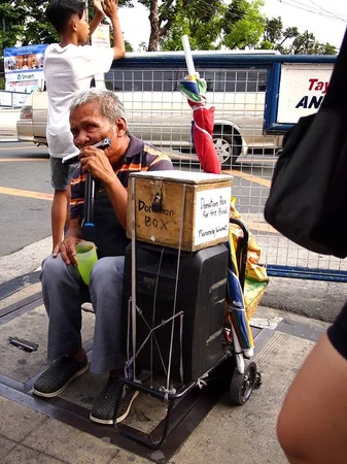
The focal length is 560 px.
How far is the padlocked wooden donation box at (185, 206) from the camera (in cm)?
200.6
